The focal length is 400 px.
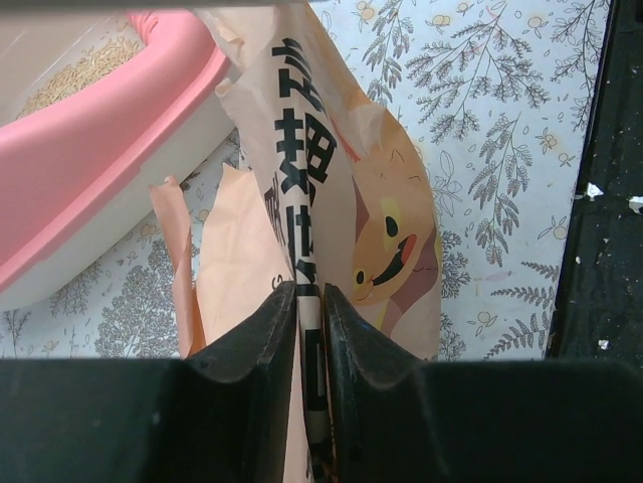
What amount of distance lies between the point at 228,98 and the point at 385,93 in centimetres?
20.9

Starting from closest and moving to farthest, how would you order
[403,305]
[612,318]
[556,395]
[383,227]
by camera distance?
1. [556,395]
2. [383,227]
3. [403,305]
4. [612,318]

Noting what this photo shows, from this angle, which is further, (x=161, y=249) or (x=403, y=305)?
(x=161, y=249)

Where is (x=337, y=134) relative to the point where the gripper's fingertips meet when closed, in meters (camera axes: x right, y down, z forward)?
(0.011, -0.062, 0.008)

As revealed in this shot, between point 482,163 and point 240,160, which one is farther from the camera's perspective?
point 240,160

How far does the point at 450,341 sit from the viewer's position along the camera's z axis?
25.8 cm

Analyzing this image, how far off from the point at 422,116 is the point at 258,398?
0.925ft

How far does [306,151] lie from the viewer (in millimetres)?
128

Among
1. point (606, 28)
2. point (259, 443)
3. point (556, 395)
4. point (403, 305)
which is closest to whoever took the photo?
point (556, 395)

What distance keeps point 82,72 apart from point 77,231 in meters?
0.232

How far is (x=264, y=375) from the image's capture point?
0.069 meters

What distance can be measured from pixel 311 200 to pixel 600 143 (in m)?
0.235

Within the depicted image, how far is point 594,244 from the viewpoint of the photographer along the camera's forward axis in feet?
0.813

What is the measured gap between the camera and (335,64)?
17.2 centimetres

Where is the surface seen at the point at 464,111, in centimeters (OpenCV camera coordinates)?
(11.1, -9.9, 28.9)

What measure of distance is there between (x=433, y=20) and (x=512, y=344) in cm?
25.3

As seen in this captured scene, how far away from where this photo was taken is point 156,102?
26.0 centimetres

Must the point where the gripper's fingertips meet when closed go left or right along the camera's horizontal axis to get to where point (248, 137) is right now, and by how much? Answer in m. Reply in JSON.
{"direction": "left", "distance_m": 0.021}

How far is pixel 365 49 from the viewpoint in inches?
12.81

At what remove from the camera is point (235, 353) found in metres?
0.082

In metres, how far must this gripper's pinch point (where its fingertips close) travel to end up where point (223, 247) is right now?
0.060

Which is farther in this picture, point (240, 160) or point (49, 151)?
point (240, 160)

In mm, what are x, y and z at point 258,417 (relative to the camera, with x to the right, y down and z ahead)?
(-8, 27, 61)

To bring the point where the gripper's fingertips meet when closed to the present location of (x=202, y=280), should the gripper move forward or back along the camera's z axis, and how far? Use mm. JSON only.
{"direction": "forward", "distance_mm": 37}

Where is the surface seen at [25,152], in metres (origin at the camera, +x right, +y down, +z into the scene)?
(-0.174, -0.056, 0.235)

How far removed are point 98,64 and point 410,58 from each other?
12.73 inches

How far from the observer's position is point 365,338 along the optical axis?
3.61 inches
